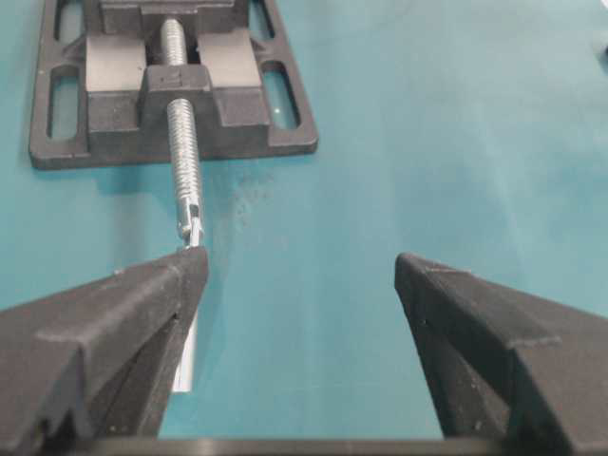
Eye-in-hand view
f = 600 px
How far does the point at (578, 133) sit from the screw rod near (185, 157)? [mm]
Answer: 286 mm
So how far away from us is the point at (578, 133) in this picture? [mm]
Answer: 427 mm
Need depth of the screw rod near (185, 157) from the camera. [mm]
Answer: 303 mm
